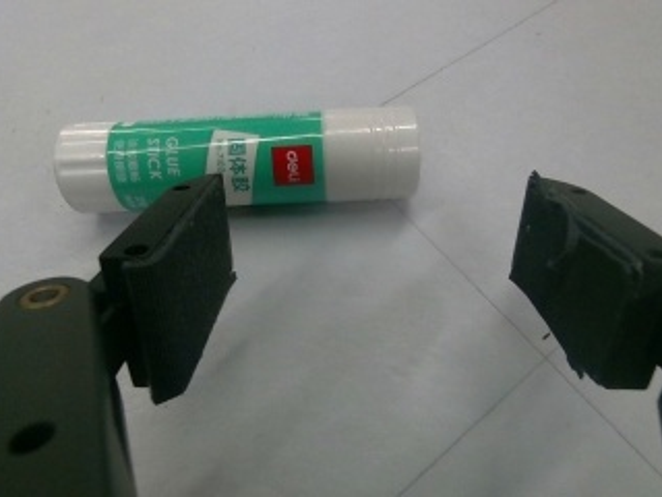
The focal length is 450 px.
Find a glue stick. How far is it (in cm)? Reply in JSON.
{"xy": [329, 156], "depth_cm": 12.1}
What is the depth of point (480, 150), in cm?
14.8
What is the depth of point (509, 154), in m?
0.147
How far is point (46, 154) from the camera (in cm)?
14.9
